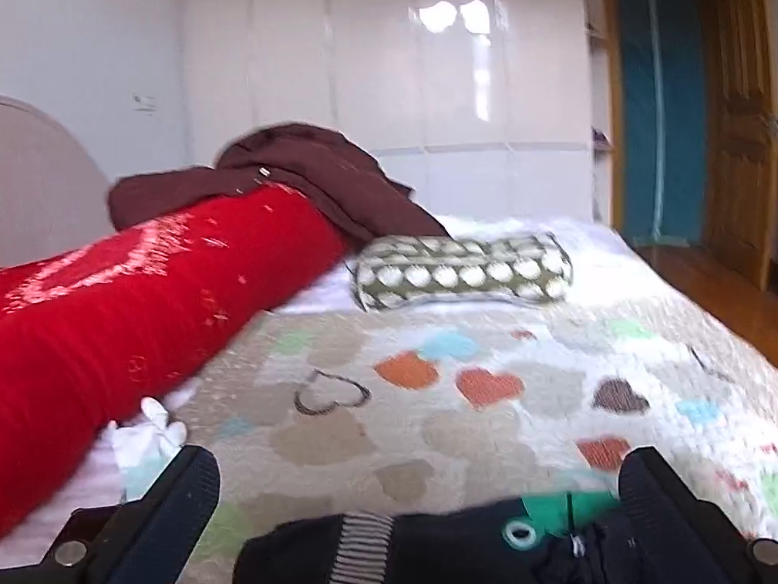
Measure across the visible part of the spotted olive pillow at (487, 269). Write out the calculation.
Actual size ~ 40.2 cm
Endpoints: (353, 273), (571, 267)
Size in the image = sqrt((571 - 353)**2 + (273 - 267)**2) = 218 px
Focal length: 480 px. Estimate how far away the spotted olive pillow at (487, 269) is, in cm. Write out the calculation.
Depth = focal length * actual size / size in the image = 480 * 40.2 / 218 = 88.5 cm
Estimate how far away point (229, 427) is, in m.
0.534
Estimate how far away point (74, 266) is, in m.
0.654
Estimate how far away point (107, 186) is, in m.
1.568
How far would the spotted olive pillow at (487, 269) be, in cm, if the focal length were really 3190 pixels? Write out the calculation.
Depth = focal length * actual size / size in the image = 3190 * 40.2 / 218 = 588.2 cm
